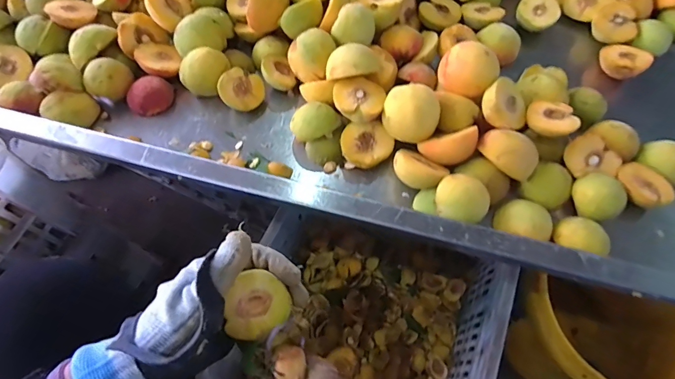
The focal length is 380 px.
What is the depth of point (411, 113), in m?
0.43
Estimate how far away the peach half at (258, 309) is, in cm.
31.6
